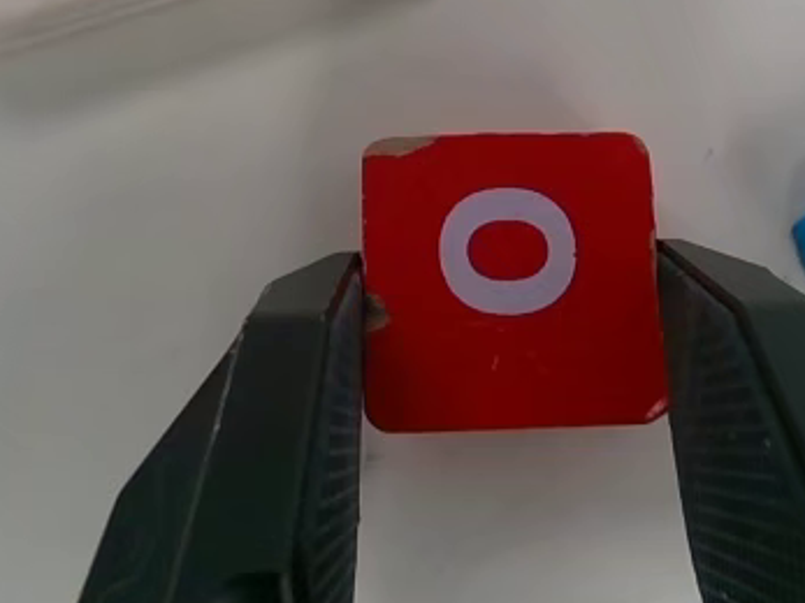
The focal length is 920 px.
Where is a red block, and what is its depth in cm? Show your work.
Position in the image: (511, 284)
Opposite edges: (506, 136), (517, 428)
Size in the image = sqrt((517 - 506)^2 + (428 - 136)^2) = 292 px
Physical size: about 3.1 cm
Distance = focal length * physical size / size in the image = 920 * 3.1 / 292 = 9.8 cm
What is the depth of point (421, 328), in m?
0.096
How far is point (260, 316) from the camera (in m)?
0.078
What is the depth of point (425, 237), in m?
0.098
